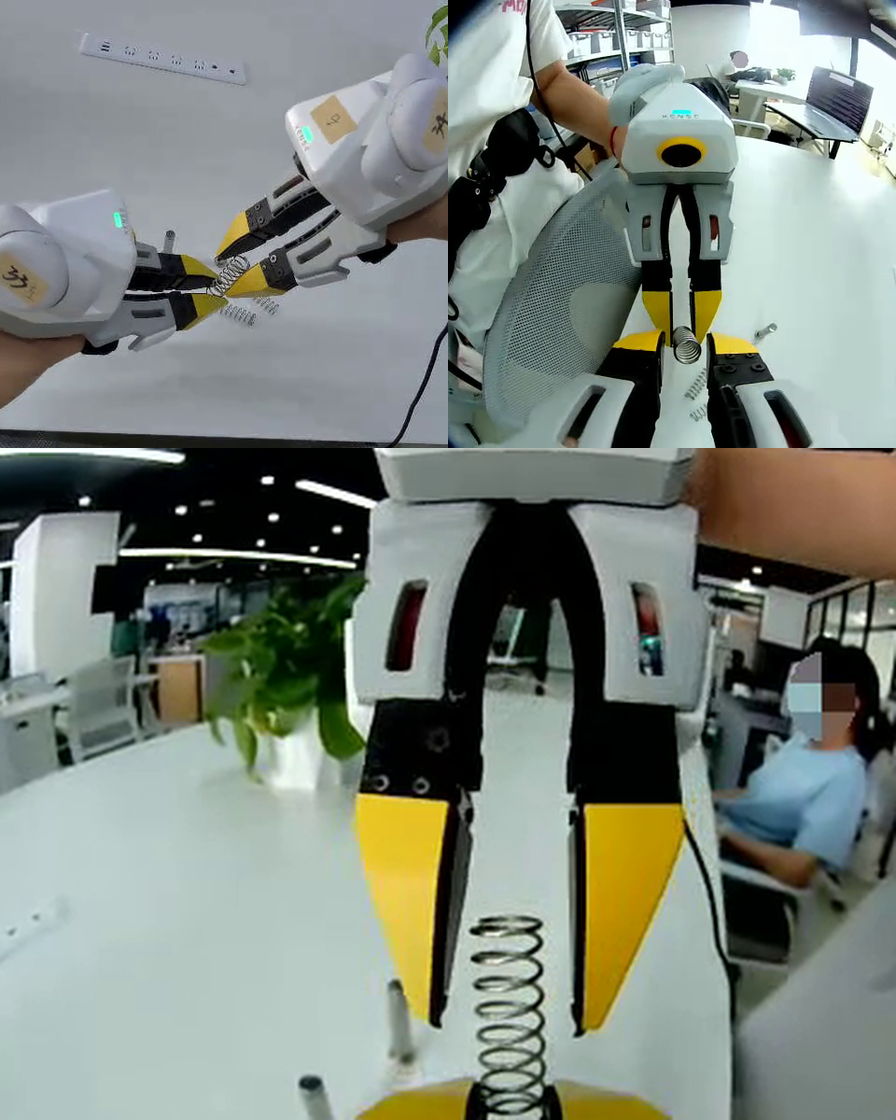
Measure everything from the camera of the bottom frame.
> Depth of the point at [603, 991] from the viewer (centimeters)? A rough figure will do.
9 centimeters
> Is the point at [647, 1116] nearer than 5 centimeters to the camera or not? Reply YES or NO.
NO
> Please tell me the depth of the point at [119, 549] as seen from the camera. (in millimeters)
4527 millimeters
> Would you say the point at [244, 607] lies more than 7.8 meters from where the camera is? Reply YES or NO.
NO
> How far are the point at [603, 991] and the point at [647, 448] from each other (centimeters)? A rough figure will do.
12 centimeters
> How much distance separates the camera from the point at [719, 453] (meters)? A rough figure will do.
0.16 meters
